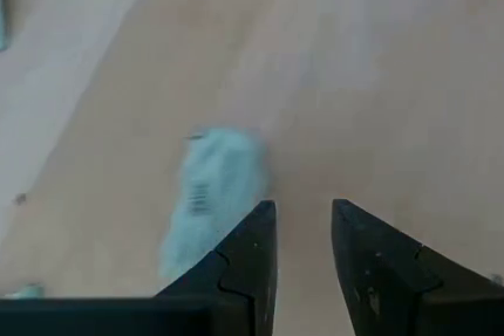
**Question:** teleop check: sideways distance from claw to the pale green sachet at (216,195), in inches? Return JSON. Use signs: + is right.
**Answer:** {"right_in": -1.1}

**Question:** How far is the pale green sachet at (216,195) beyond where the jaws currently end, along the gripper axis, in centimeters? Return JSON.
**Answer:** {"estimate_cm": 2.4}

